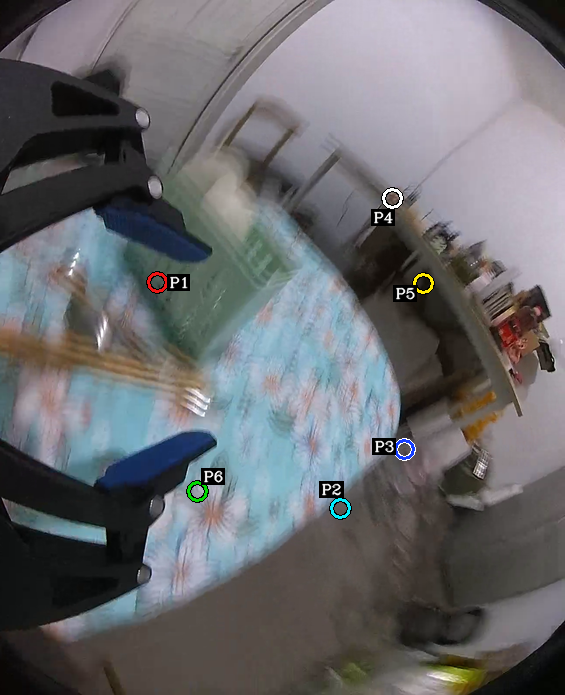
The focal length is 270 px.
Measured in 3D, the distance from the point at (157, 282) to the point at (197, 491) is 22.1 cm.
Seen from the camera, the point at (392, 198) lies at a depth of 72.6 cm.
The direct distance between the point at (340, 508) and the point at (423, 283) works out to 141.3 cm.
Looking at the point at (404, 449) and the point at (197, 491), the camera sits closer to the point at (197, 491).
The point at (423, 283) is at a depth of 153.0 cm.
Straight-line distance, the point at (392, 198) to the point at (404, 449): 81.1 cm.
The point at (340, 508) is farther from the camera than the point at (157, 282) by 62.3 cm.
